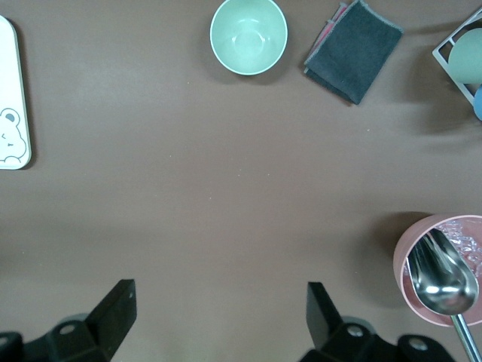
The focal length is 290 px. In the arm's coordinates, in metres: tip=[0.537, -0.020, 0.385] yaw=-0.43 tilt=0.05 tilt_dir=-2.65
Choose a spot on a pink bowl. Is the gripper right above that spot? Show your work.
Pink bowl: at (420, 228)
Where the gripper would land: (241, 181)
Error right in the picture ≈ 0.301 m
Error up in the picture ≈ -0.071 m
Picture right, in the arm's axes = (cos(yaw), sin(yaw)) = (cos(-0.43), sin(-0.43)) = (0.909, -0.417)
Picture up, in the arm's axes = (-sin(yaw), cos(yaw)) = (0.417, 0.909)
Move = error right * picture right + error up * picture up = 0.301 * (0.909, -0.417) + (-0.071) * (0.417, 0.909) = (0.244, -0.190) m
New position = tip + move = (0.537, -0.020) + (0.244, -0.190) = (0.781, -0.210) m
Length of the move = sqrt(0.244^2 + (-0.190)^2) = 0.309 m
Lined up (within 0.02 m)? 0.309 >= 0.02, so no
